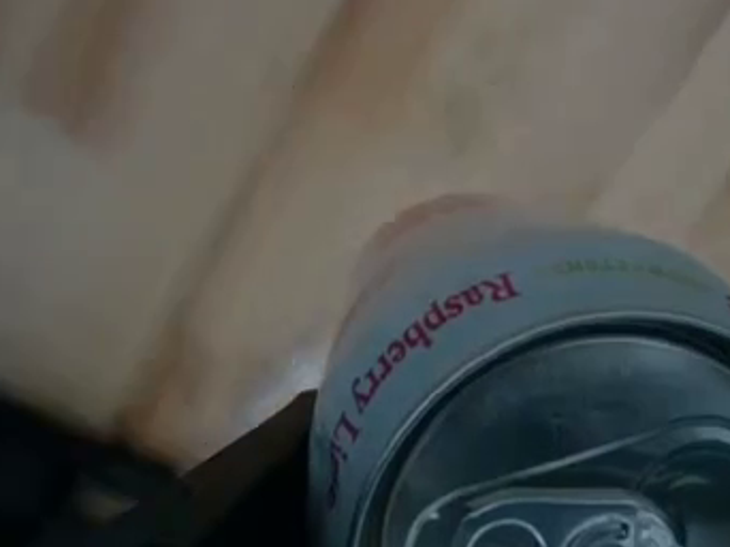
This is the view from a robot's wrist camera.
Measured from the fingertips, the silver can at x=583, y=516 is 39 millimeters away.
